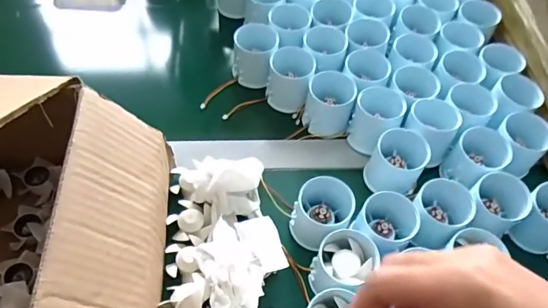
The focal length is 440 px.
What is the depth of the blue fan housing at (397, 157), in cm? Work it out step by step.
Edge pixels: (406, 128), (373, 192)
Actual size: about 7.3 cm
Size in pixels = sqrt((406 - 373)^2 + (192 - 128)^2) = 72 px
Depth = focal length * actual size / size in pixels = 440 * 7.3 / 72 = 44.6 cm
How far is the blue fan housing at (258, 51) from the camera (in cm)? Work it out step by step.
Edge pixels: (255, 22), (255, 89)
Actual size: about 7.9 cm
Size in pixels = 89 - 22 = 67 px
Depth = focal length * actual size / size in pixels = 440 * 7.9 / 67 = 51.9 cm
